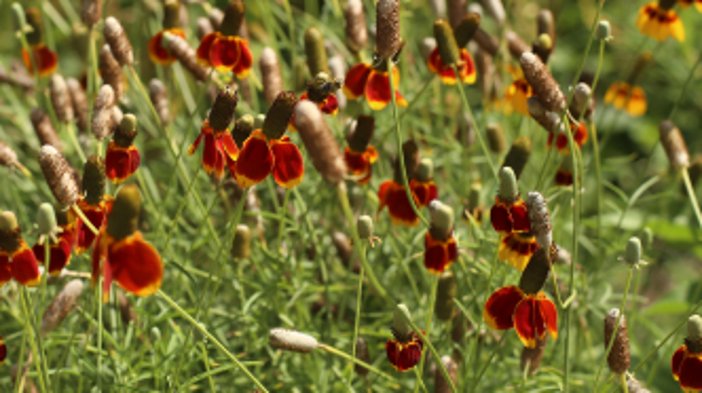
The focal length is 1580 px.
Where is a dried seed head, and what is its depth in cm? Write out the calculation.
Position in the image: (320, 142)
Edge pixels: (301, 102), (339, 182)
Apparent size = sqrt((339 - 301)^2 + (182 - 102)^2) = 89 px
Actual size ≈ 3.0 cm
Depth = focal length * actual size / apparent size = 1580 * 3.0 / 89 = 53.3 cm
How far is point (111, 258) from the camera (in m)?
0.514
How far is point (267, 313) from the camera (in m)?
0.710
